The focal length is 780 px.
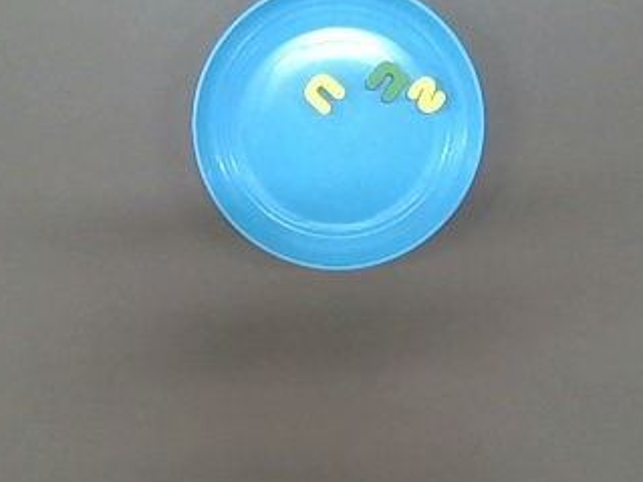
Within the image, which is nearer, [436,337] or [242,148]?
[242,148]

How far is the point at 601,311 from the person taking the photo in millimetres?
586

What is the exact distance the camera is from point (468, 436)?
61.0 cm

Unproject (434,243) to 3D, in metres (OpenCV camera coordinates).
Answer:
(0.082, 0.001, 0.573)

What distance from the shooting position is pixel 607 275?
579mm

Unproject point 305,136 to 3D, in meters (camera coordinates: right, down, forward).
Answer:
(-0.012, -0.074, 0.549)

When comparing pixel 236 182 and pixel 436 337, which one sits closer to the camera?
pixel 236 182

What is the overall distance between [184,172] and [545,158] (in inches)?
10.15

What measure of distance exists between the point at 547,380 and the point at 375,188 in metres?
0.200

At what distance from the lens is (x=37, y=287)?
582 mm

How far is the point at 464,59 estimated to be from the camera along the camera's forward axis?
1.701ft

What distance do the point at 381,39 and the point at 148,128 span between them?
0.576 ft

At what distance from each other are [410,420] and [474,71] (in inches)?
10.54

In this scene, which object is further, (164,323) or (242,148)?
(164,323)

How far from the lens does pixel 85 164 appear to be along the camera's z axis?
0.559 meters

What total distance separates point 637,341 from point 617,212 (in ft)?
0.334

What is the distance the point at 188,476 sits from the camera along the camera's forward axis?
0.620 metres

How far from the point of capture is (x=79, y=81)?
0.545 m

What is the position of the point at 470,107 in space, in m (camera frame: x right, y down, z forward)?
(0.101, -0.090, 0.531)

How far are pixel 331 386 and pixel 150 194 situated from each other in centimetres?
19.9

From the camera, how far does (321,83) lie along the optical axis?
0.539m
